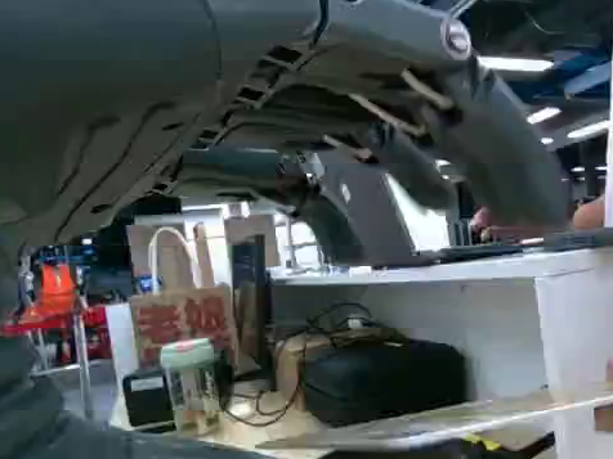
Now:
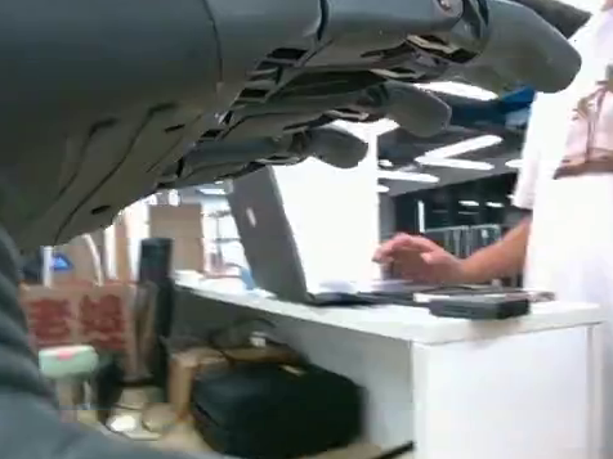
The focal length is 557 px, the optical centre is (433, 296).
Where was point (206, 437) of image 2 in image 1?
[318, 414]
